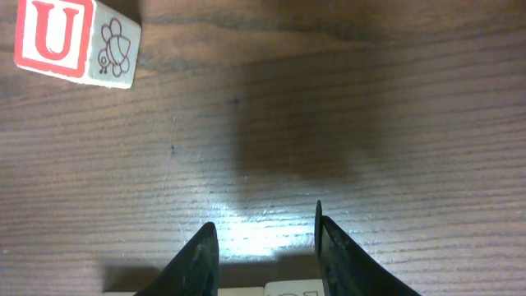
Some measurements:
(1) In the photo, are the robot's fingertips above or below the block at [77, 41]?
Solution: The robot's fingertips appear below the block at [77, 41] in the photo.
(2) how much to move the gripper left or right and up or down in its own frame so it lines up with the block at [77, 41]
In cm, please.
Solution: Go 6.7 cm to the left and 6.6 cm up.
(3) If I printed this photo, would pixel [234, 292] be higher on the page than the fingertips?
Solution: No.
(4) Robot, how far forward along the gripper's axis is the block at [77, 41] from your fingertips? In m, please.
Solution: Around 0.031 m forward.
